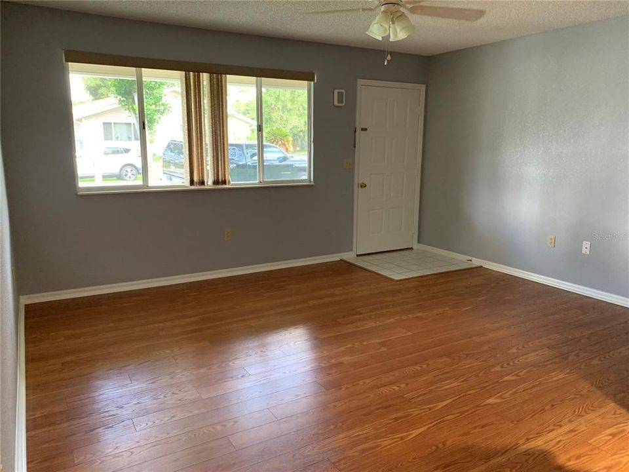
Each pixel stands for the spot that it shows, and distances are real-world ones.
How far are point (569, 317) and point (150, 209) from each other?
3.60m

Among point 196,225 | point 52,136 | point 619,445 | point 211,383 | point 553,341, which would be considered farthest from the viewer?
point 196,225

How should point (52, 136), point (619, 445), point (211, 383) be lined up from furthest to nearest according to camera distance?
point (52, 136), point (211, 383), point (619, 445)

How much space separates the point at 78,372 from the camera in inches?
104

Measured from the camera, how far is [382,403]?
2363 mm

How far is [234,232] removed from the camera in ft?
14.9

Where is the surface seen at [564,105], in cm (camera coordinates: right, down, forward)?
(221, -116, 404)

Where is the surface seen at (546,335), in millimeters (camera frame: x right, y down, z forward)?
(1621, 693, 3182)

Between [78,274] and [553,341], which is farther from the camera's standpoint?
[78,274]

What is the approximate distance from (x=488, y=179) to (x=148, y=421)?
13.2ft

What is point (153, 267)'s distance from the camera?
422 centimetres

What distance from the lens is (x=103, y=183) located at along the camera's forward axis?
3945 millimetres

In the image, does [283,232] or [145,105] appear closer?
[145,105]

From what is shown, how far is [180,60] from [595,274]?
408 cm

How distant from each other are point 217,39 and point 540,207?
3396mm

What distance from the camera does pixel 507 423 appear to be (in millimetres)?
2189

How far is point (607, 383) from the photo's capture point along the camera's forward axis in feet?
8.31

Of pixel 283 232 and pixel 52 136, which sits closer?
pixel 52 136

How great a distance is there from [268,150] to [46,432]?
3196mm

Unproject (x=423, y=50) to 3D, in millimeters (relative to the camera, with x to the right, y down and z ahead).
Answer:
(1213, -2057, 5066)

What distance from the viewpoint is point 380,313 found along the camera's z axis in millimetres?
3619

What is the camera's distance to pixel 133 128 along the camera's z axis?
3.95m

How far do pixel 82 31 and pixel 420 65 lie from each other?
357cm
